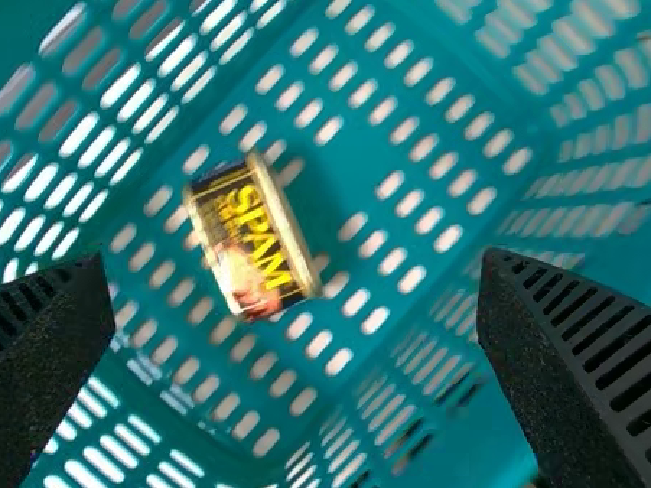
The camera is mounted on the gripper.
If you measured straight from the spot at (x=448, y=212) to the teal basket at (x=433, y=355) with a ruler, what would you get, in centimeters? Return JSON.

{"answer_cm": 12}

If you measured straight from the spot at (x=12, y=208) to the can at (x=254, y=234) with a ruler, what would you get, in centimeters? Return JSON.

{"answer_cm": 13}

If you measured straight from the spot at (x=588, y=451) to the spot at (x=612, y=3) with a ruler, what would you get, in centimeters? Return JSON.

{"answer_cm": 26}

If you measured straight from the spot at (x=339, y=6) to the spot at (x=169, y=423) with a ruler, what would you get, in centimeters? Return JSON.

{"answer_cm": 31}

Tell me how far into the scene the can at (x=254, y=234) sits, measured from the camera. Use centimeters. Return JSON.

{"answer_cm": 33}

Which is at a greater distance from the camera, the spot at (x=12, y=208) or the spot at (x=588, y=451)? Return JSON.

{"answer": "spot at (x=12, y=208)"}

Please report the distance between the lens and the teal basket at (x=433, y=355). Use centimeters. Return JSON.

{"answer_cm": 30}

